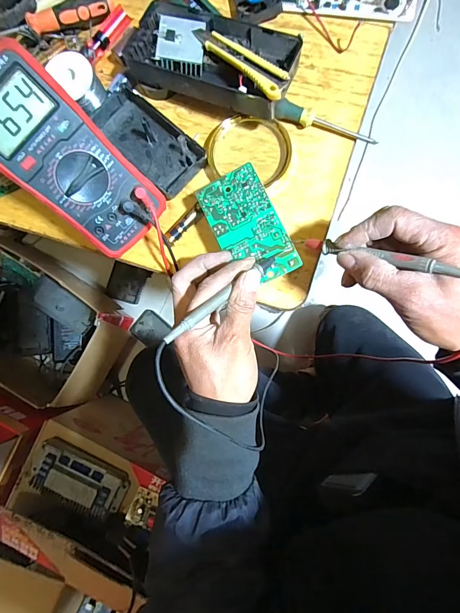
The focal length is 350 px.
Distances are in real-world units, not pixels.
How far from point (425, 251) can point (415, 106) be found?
2.857 feet

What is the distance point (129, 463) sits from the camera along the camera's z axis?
63.6 centimetres

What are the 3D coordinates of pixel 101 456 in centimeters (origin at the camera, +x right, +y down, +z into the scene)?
(-23.1, 26.9, 62.7)

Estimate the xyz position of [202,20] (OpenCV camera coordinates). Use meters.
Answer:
(-0.029, -0.299, 0.364)

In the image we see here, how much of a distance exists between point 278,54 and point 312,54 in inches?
2.01

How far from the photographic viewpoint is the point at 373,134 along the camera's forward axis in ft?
2.985

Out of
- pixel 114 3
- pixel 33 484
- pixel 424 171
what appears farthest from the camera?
pixel 424 171

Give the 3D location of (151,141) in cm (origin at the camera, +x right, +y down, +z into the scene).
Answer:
(-8.8, -18.6, 39.2)

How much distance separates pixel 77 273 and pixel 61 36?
621mm

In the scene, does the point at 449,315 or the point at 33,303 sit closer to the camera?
the point at 449,315

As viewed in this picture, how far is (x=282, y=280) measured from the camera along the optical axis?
0.372m

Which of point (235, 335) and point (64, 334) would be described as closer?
point (235, 335)

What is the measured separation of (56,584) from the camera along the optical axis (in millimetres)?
624

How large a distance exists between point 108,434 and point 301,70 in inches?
26.51

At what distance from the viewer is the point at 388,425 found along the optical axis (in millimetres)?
462

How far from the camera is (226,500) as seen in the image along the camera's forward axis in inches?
11.25

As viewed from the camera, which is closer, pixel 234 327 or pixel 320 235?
pixel 234 327

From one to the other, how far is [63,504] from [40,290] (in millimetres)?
466

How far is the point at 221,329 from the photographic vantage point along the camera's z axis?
0.293 m

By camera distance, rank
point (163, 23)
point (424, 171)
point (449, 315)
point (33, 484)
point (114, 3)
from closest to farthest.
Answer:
point (449, 315)
point (163, 23)
point (114, 3)
point (33, 484)
point (424, 171)

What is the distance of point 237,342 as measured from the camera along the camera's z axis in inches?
11.26

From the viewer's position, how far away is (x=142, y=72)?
0.372 m

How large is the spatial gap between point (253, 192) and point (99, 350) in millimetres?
568
